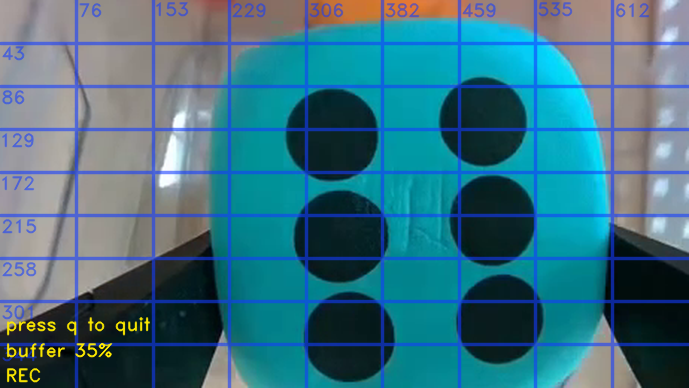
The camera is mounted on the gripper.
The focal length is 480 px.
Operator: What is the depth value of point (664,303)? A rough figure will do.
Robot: 0.08 m
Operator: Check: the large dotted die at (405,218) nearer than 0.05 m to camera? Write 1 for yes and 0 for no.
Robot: 0
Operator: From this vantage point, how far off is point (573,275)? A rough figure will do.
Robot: 0.09 m
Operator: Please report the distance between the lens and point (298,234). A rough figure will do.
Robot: 0.09 m
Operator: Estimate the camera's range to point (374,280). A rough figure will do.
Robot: 0.09 m
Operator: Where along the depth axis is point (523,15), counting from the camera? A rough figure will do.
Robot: 0.24 m
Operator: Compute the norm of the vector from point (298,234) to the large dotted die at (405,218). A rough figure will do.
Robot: 0.02 m
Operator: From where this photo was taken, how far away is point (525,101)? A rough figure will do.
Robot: 0.09 m
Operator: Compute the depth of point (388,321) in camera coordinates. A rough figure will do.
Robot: 0.09 m
